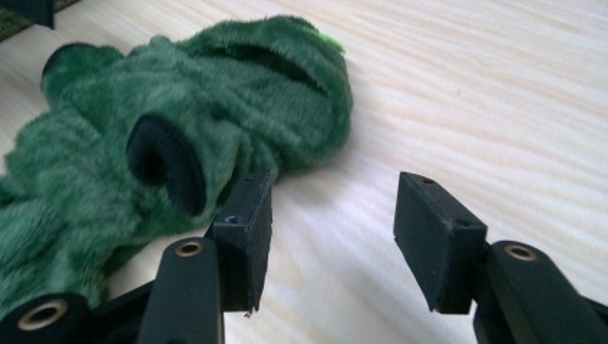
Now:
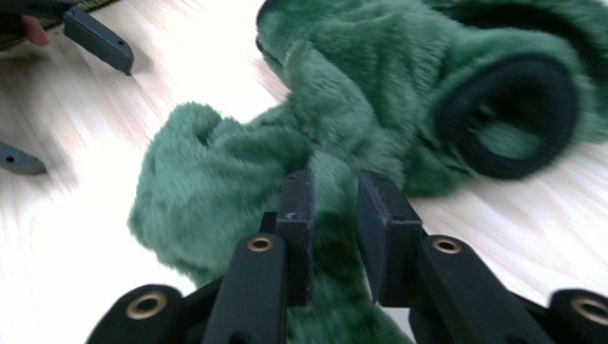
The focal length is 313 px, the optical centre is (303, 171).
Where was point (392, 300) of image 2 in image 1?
on the gripper
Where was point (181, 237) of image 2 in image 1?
out of view
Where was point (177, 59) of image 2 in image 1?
out of view
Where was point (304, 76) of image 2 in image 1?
[35, 142]
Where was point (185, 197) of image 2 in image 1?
out of view
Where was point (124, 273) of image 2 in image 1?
out of view
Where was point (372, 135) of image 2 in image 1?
[96, 188]
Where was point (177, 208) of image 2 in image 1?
out of view
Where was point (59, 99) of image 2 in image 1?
out of view
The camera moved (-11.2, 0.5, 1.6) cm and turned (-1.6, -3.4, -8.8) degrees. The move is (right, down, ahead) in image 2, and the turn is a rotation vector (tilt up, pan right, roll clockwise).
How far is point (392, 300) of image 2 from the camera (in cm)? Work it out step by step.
In image 1: it moves with the camera, so can't triangulate
Depth by eye ≈ 7.5 cm
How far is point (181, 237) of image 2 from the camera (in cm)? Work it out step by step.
In image 1: out of view, so can't triangulate
Depth by eye ≈ 9.3 cm
